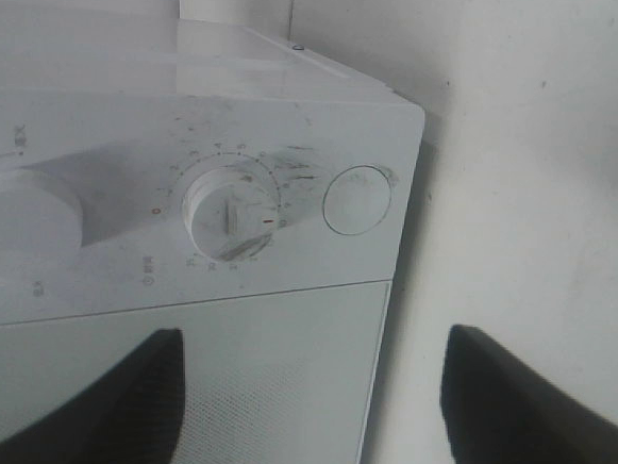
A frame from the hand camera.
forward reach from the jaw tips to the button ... 134 mm
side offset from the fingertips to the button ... Right 24 mm
